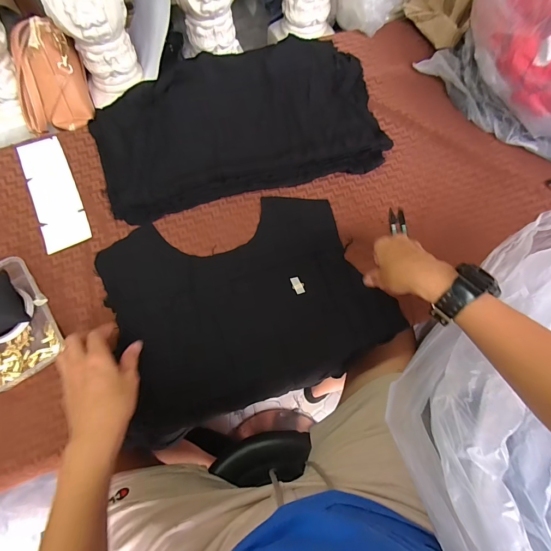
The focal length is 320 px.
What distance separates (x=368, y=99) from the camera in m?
0.638

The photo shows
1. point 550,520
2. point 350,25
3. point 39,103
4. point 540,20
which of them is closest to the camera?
point 550,520

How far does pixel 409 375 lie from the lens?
1.487 ft

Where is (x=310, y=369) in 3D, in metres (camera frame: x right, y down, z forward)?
(0.055, 0.147, 0.510)

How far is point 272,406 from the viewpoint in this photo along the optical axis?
102.8 centimetres

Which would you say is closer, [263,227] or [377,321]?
[377,321]

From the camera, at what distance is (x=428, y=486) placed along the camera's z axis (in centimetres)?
37.9

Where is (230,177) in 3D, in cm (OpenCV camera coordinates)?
(-7.6, -16.7, 54.9)

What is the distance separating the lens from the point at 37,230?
52.9cm

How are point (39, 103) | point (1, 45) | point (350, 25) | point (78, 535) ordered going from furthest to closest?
point (350, 25) → point (39, 103) → point (1, 45) → point (78, 535)

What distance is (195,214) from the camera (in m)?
0.550

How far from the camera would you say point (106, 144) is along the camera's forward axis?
0.587 meters

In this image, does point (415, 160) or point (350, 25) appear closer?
point (415, 160)

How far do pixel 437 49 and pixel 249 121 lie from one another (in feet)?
1.330

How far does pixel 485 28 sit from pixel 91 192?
0.702 meters

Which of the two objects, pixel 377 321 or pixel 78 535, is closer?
pixel 78 535

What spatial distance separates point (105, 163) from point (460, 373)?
642mm

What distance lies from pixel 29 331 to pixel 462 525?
1.961 ft

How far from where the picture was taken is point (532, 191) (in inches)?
21.85

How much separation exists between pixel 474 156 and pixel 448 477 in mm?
518

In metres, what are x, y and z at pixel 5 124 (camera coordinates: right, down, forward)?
(-0.516, -0.288, 0.619)

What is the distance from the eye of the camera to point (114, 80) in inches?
24.89

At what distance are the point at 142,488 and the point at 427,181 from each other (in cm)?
70.3
